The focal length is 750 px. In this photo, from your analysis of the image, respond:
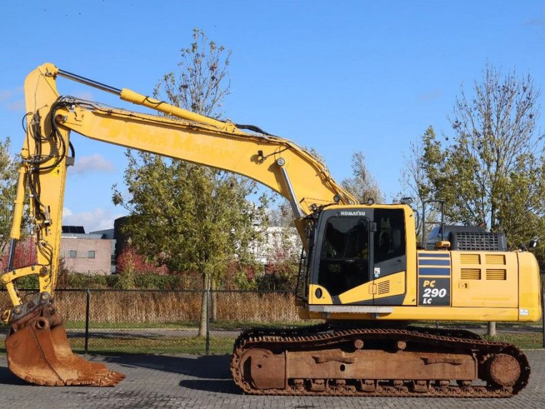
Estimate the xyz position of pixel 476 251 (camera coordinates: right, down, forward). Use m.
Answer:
(3.43, 0.79, 12.53)

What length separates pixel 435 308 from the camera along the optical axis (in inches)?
483

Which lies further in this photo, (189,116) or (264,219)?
(264,219)

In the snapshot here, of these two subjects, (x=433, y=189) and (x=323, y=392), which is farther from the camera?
(x=433, y=189)

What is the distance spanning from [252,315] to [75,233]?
44703 millimetres

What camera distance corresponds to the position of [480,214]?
23188mm

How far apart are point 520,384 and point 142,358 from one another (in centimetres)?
886

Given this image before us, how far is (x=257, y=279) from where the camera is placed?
3309cm

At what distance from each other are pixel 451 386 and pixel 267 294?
46.5ft

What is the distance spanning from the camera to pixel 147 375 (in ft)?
47.9

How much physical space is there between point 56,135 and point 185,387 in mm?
5036

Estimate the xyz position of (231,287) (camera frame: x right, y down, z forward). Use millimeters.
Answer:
(-1665, 3344, 30156)

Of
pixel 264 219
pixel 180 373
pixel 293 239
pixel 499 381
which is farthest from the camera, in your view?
pixel 293 239

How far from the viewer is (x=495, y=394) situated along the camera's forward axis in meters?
12.2

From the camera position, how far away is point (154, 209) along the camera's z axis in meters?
20.8

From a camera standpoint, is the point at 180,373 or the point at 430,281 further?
the point at 180,373

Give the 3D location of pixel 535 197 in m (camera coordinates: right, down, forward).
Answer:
(8.03, -0.22, 22.75)

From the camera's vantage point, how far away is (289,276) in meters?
33.1

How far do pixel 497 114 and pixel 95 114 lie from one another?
591 inches

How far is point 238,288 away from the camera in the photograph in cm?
2725

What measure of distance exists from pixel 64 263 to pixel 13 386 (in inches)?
901

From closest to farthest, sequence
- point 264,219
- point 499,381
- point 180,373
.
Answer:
point 499,381 → point 180,373 → point 264,219

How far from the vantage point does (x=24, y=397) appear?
38.9ft
